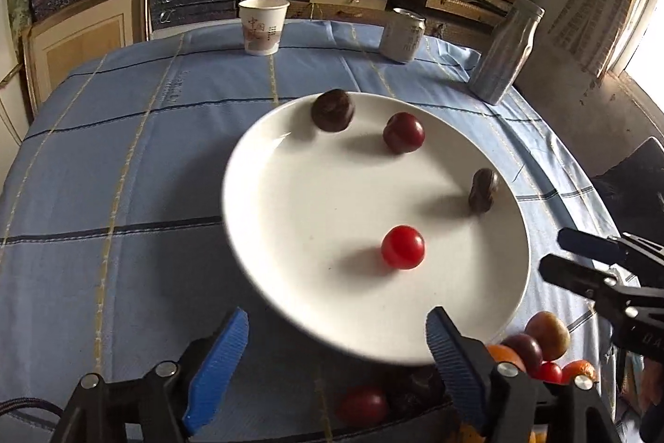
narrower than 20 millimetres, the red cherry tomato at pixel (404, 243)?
Nope.
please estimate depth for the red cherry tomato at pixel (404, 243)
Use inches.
7.4 inches.
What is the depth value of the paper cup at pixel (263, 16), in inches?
11.8 inches.
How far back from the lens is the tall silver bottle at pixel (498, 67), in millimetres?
361 millimetres.
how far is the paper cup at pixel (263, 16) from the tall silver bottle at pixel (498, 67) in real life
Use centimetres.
37.3 centimetres.
